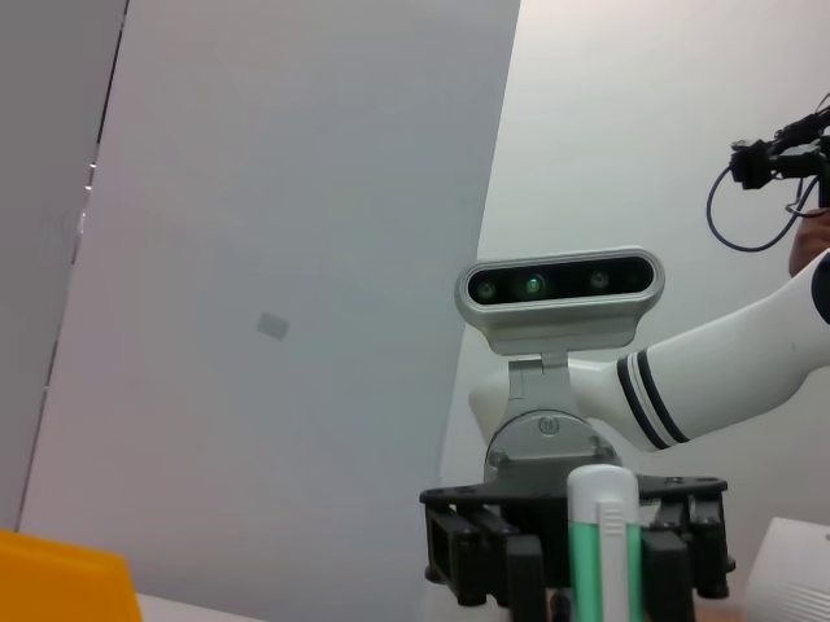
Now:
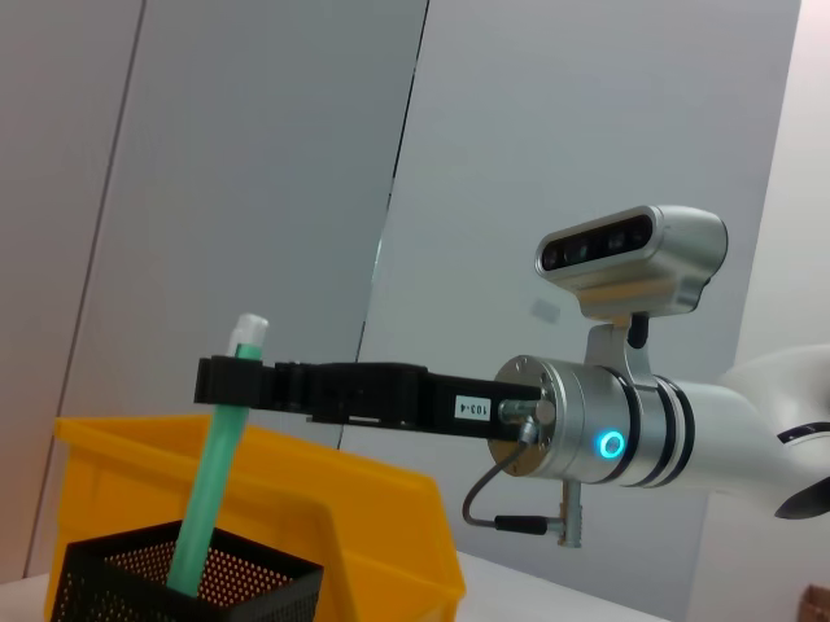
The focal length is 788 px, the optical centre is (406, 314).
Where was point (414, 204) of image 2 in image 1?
[121, 202]
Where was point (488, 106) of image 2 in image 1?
[207, 97]
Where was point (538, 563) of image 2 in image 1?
[266, 598]
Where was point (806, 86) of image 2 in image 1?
[519, 98]
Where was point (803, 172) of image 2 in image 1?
[516, 179]
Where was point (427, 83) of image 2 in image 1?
[135, 64]
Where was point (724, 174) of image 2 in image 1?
[450, 187]
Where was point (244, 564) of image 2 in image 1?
out of view
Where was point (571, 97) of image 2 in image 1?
[299, 96]
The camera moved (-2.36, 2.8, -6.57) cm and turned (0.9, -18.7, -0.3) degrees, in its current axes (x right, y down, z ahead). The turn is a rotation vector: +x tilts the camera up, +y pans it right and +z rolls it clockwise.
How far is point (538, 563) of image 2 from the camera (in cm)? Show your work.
In image 1: (266, 598)
Lens distortion: small
Corrected for the turn = (266, 598) rotated by (-0.9, 18.7, 0.3) degrees = (524, 611)
Disparity in y = 611 - 563 = 48 px
Pixels from centre = 611 - 314 = 297 px
Depth = (focal length · move down - pixels from centre · move ahead) / disparity = (788 · 2.8 - 297 · (-6.57)) / 48 = (2206.4 - (-1951.29)) / 48 = 4157.69 / 48 = 86.6 cm
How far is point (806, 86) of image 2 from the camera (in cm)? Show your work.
In image 1: (519, 98)
Lens distortion: small
Corrected for the turn = (519, 98) rotated by (-0.9, 18.7, 0.3) degrees = (805, 90)
Disparity in y = 90 - 86 = 4 px, too small to triangulate
Estimated depth ≈ 240.3 cm
